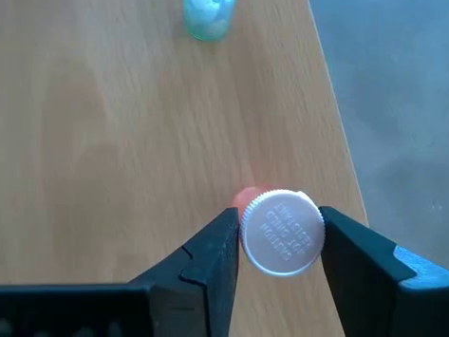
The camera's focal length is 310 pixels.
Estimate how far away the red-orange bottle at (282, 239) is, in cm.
9.6
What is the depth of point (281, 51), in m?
0.169
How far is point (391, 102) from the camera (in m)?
1.318
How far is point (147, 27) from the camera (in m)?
0.153
